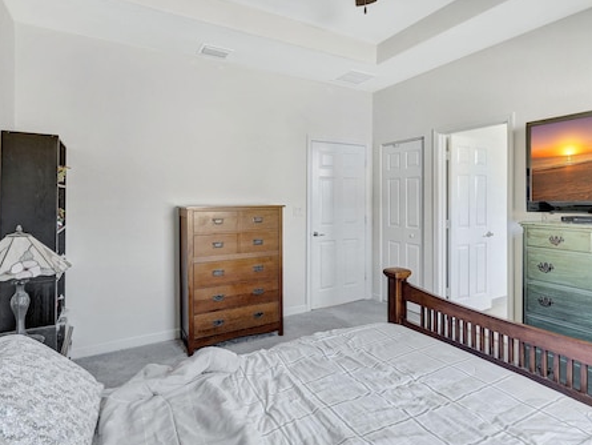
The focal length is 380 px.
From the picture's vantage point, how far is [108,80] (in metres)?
3.40

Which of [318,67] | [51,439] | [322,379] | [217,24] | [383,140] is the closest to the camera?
[51,439]

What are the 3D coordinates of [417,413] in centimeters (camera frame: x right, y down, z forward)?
(39, 61, 121)

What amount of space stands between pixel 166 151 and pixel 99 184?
0.63 meters

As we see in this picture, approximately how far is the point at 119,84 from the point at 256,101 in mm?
1268

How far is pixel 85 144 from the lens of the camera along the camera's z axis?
335cm

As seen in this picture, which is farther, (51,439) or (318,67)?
(318,67)

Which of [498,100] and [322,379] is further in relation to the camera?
[498,100]

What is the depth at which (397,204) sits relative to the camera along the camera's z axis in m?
4.51

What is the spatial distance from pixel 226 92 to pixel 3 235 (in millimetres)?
2200

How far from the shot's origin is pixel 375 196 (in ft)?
15.8

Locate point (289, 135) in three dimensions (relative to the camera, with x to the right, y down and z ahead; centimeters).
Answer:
(-6, -98, 425)

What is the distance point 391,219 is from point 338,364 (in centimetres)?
323

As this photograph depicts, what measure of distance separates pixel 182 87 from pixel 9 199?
1707 mm

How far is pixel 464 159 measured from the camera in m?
4.04

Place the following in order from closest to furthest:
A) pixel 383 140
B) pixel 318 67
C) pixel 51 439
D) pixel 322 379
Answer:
pixel 51 439
pixel 322 379
pixel 318 67
pixel 383 140

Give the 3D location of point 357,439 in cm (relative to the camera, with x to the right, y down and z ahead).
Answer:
(18, 62, 109)

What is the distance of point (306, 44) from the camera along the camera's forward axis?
11.1ft

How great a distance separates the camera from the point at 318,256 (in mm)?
4521

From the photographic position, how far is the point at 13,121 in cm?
312

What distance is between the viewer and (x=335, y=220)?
15.2 ft

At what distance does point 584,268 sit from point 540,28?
1960mm

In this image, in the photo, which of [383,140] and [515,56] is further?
[383,140]
